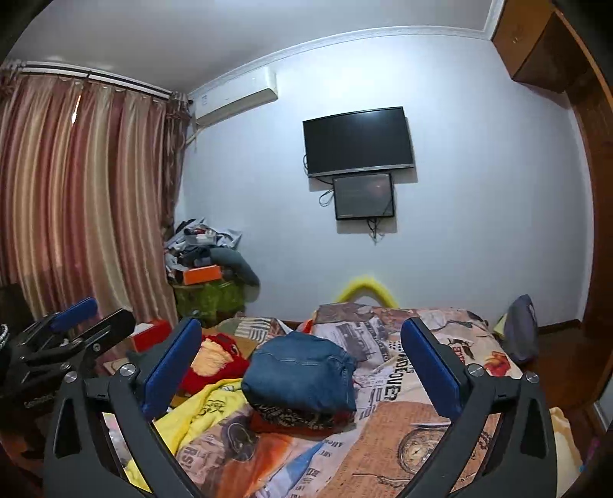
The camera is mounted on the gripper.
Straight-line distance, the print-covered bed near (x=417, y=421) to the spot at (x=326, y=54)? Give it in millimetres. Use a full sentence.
The distance separating the print-covered bed near (x=417, y=421) and the spot at (x=326, y=54) is roughly 2112 mm.

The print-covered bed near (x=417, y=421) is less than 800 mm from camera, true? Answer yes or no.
Yes.

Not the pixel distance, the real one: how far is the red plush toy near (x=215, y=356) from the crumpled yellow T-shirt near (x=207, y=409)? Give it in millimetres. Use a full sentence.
From the red plush toy near (x=215, y=356) to the crumpled yellow T-shirt near (x=207, y=409) it is 229 mm.

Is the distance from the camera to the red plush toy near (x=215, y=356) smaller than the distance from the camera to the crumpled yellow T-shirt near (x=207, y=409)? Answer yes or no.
No.

